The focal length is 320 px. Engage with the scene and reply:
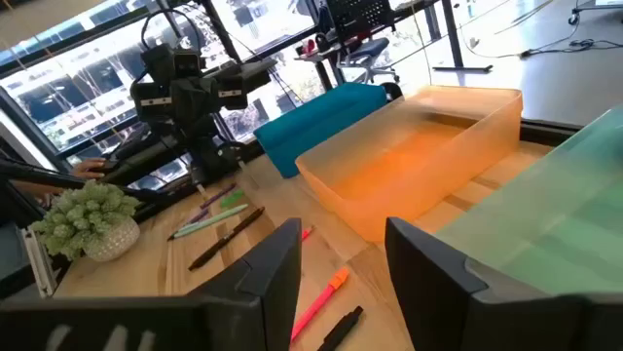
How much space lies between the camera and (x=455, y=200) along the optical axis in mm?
361

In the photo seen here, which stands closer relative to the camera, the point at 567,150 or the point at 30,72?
the point at 567,150

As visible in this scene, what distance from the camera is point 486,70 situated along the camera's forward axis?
2.958 meters

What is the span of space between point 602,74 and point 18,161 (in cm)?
303.5

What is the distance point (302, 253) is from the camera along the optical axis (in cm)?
39.1

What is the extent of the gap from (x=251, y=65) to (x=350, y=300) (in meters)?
0.491

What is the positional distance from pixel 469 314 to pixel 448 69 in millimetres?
3749

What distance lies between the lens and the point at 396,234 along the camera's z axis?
0.309ft

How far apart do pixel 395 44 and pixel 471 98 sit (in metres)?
3.225

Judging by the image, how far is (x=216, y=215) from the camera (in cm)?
57.1

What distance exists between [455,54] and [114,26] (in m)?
3.265

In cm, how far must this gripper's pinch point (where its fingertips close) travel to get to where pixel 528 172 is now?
21.5

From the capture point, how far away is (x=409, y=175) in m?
0.331

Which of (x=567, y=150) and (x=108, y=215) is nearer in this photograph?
(x=567, y=150)

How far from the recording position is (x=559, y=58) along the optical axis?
2.587m

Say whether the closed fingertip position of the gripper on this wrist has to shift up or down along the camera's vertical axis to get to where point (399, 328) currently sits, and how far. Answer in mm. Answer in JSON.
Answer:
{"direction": "down", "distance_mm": 107}

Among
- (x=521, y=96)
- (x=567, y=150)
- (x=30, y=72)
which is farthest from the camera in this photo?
(x=30, y=72)

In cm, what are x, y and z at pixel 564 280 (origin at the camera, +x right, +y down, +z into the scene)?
(18.8, 7.9, 23.8)

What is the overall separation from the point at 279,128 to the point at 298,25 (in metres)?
2.848

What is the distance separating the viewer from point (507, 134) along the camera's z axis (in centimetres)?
37.5

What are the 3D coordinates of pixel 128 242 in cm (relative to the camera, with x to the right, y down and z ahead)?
(-35.7, 12.4, 59.1)

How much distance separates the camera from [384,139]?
527 millimetres

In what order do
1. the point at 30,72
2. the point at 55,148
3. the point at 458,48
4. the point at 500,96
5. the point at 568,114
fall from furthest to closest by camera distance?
the point at 458,48 > the point at 55,148 > the point at 30,72 > the point at 568,114 > the point at 500,96

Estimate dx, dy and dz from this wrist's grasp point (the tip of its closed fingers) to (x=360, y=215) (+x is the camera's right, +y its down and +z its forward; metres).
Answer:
(0.034, 0.023, 0.219)

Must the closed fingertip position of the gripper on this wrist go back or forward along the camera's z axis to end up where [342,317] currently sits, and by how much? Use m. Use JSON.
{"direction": "forward", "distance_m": 0.182}

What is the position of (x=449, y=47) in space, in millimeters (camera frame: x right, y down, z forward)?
(1434, -1408, 3417)

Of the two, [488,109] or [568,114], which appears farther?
[568,114]
